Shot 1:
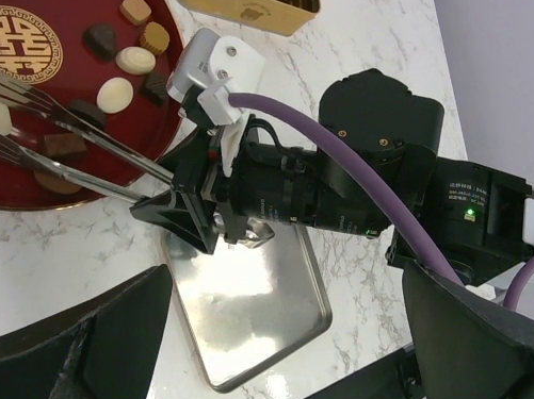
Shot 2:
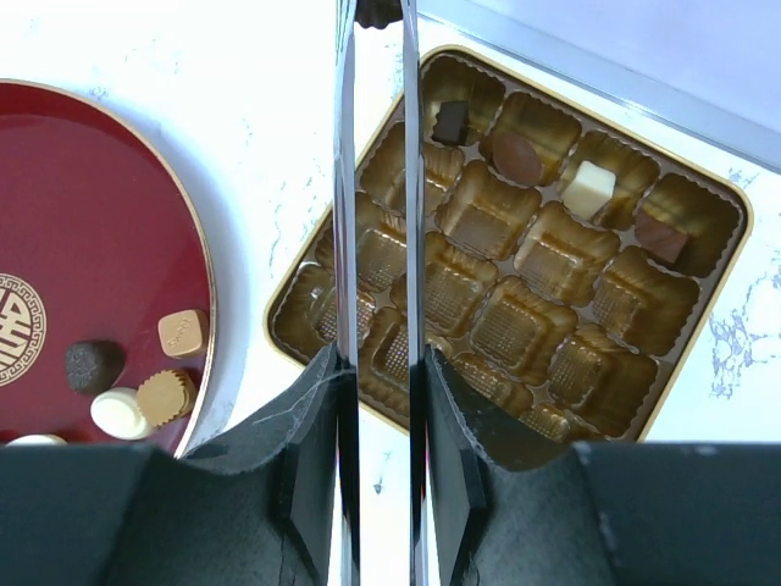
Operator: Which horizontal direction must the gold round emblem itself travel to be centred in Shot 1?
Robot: right
